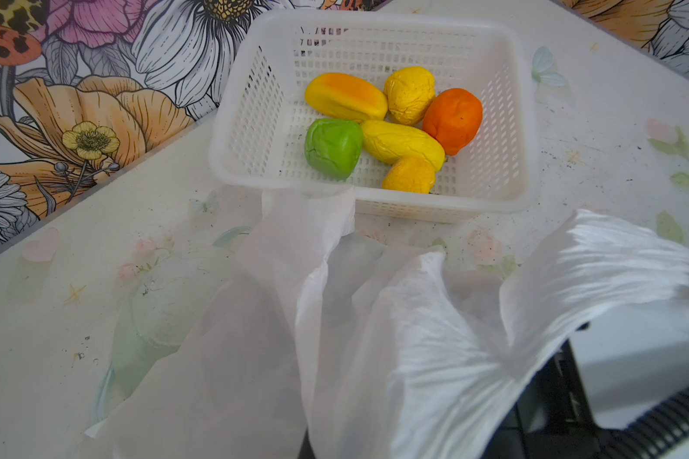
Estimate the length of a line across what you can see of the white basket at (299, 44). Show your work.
True size ≈ 35.7 cm
Opposite edges: (222, 98), (535, 128)
Apparent size = √((535 - 222)² + (128 - 98)²) = 314 px
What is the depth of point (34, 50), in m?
0.323
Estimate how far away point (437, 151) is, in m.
0.384
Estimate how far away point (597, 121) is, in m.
0.446
